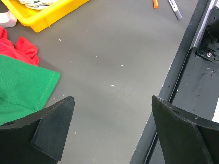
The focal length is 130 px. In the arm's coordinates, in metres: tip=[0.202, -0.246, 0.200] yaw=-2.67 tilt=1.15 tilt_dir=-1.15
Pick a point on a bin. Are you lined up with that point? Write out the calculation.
Bin: pixel (51, 15)
Spot straight below the gripper: (104, 111)
Offset right in the picture ≈ -0.137 m
Offset up in the picture ≈ 0.226 m
Picture right, in the arm's axes = (cos(yaw), sin(yaw)) = (cos(-2.67), sin(-2.67)) = (-0.891, -0.454)
Picture up, in the arm's axes = (-sin(yaw), cos(yaw)) = (0.454, -0.891)
Move = offset right * picture right + offset up * picture up = -0.137 * (-0.891, -0.454) + 0.226 * (0.454, -0.891) = (0.225, -0.139) m
Target = tip + move = (0.202, -0.246) + (0.225, -0.139) = (0.427, -0.385) m
Length of the move = sqrt(0.225^2 + (-0.139)^2) = 0.264 m
Lined up (within 0.02 m)? 0.264 >= 0.02, so no
